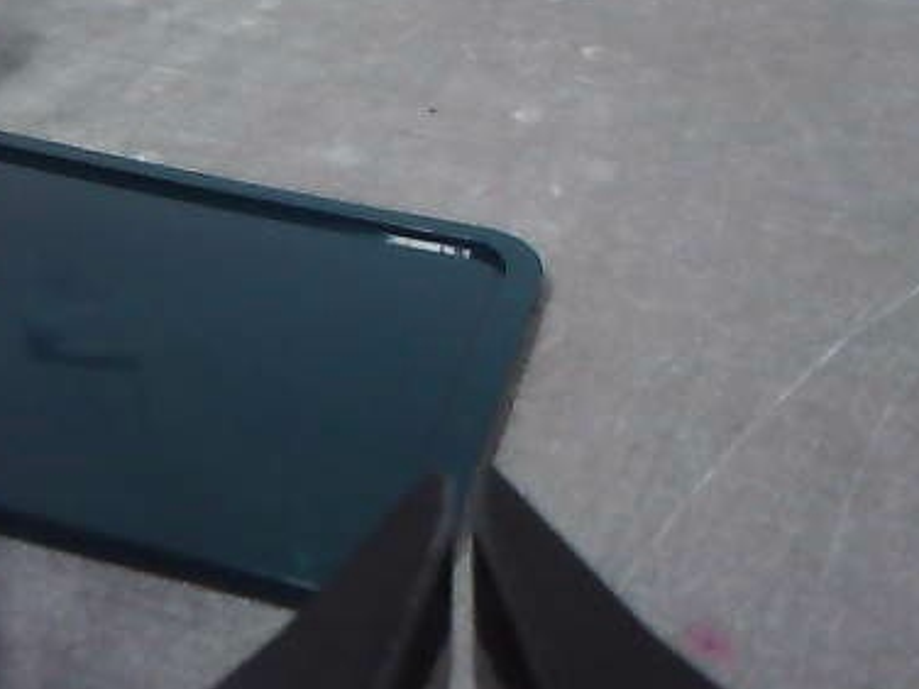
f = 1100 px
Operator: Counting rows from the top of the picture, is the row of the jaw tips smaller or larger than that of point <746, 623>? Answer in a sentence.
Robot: The row number is smaller for the jaw tips.
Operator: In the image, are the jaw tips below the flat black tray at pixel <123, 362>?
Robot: Yes.
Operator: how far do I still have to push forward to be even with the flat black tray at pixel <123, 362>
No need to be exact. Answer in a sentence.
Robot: Depth-wise, along the approach, the flat black tray at pixel <123, 362> lies in front of the fingers by 7 inches.
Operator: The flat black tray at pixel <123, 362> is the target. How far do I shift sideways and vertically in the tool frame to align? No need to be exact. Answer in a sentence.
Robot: Aligning the claw with the flat black tray at pixel <123, 362> in the tool frame takes 4 inches to the left and 3 inches down.
